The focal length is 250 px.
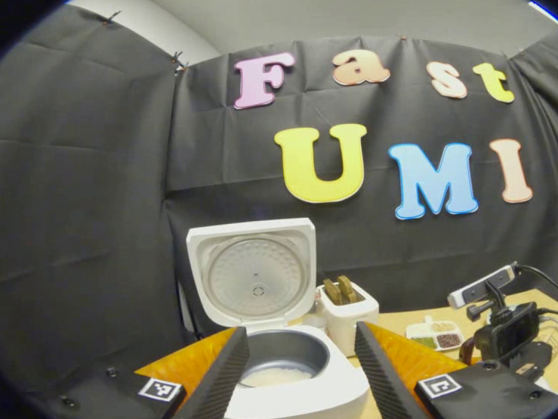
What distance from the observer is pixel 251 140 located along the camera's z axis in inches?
38.55

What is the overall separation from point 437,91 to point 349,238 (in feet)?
2.802

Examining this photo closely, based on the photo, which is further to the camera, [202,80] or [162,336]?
[202,80]

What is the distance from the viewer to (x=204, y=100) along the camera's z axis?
1050 mm

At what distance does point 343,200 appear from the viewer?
0.886m

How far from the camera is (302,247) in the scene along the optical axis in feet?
1.595

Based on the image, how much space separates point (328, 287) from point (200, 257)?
15.63 inches

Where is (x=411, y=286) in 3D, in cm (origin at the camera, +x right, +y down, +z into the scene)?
(52.7, 34.9, 81.7)

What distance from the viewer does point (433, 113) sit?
788mm

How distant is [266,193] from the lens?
954 millimetres

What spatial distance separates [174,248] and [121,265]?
31.6 cm

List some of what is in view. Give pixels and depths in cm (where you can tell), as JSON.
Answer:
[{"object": "white rice cooker", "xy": [298, 405]}, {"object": "white toaster", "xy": [349, 310], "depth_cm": 53.6}]

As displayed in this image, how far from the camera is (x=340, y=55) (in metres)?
0.903

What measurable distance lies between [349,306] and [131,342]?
80.8 cm

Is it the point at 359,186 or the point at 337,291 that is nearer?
the point at 337,291

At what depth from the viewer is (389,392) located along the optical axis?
0.203ft

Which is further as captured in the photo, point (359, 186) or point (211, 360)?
point (359, 186)

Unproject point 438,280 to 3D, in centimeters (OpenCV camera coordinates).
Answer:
(64.6, 32.8, 78.6)
